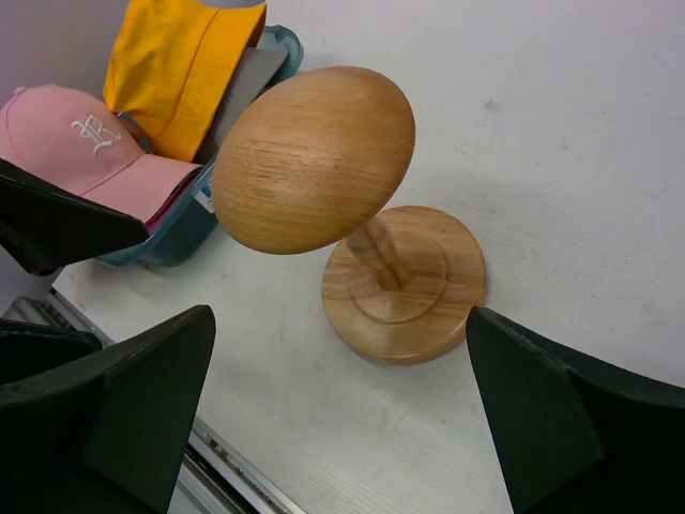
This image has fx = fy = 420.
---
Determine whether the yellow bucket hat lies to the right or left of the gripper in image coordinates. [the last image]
left
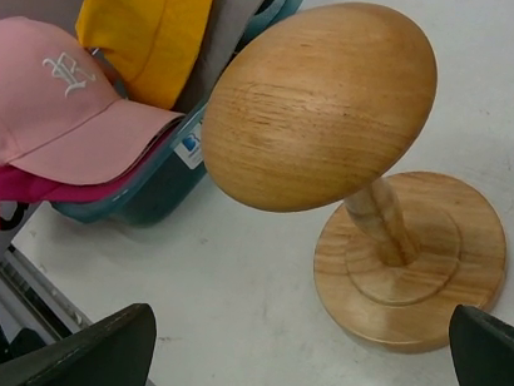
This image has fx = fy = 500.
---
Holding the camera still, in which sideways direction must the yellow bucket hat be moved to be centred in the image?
right
